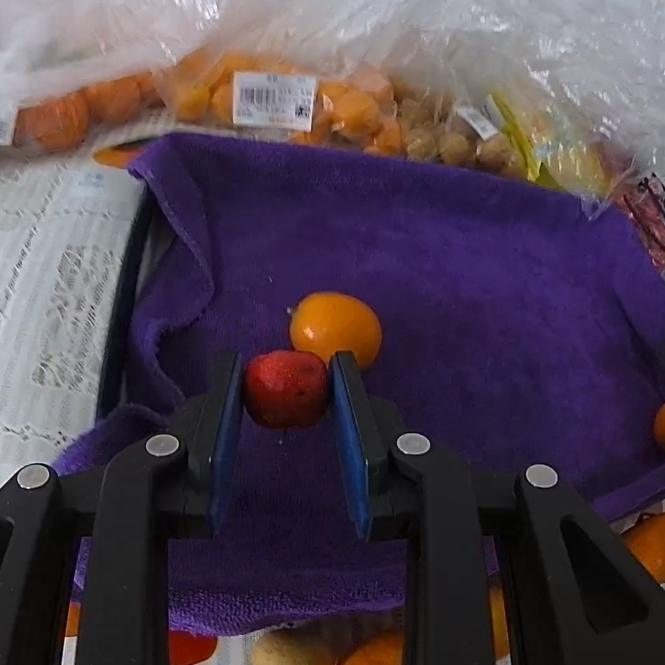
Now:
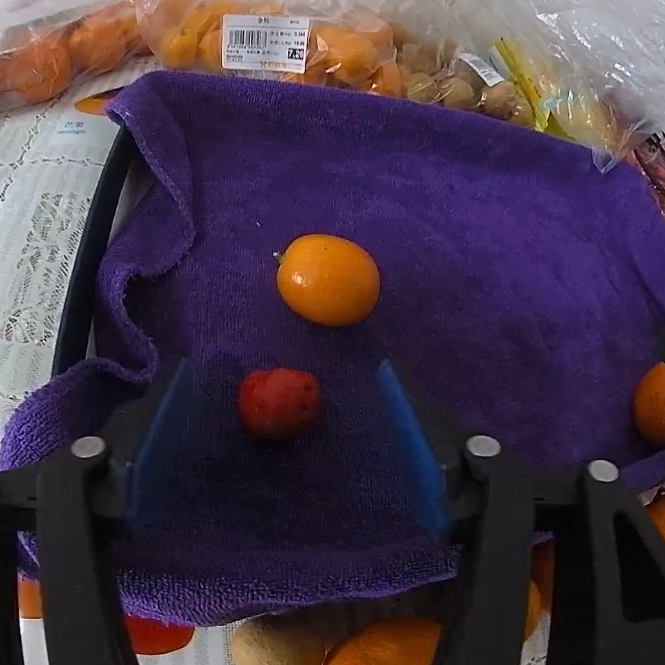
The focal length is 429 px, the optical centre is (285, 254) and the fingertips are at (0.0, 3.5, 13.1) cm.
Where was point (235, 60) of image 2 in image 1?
[245, 116]
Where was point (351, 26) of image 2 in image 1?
[355, 85]
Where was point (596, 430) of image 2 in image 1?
[579, 462]
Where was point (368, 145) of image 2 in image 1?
[370, 201]
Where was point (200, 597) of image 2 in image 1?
[232, 608]
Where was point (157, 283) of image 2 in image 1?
[180, 335]
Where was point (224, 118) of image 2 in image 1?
[238, 179]
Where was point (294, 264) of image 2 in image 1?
[306, 319]
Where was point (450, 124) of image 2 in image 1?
[446, 181]
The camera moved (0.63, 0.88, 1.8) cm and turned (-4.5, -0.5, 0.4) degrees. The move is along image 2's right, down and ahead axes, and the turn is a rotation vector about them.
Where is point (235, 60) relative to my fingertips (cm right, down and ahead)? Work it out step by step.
Same point in image 1: (245, 116)
Lens distortion: too large to triangulate
Depth by eye ≈ 24.9 cm
Right of the camera ≈ -3.2 cm
Down from the camera ≈ -12.2 cm
Offset = (right, down, depth) - fingertips = (-3.2, -12.2, 24.9) - (0.0, 3.5, 13.1) = (-3.2, -15.7, 11.8) cm
Is that point where the fingertips would close? no
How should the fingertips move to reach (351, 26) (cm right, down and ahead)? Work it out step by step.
Same point in image 1: (355, 85)
Lens distortion: too large to triangulate
Depth by eye ≈ 23.7 cm
Right of the camera ≈ 4.1 cm
Down from the camera ≈ -14.1 cm
Offset = (right, down, depth) - fingertips = (4.1, -14.1, 23.7) - (0.0, 3.5, 13.1) = (4.1, -17.6, 10.6) cm
Is that point where the fingertips would close? no
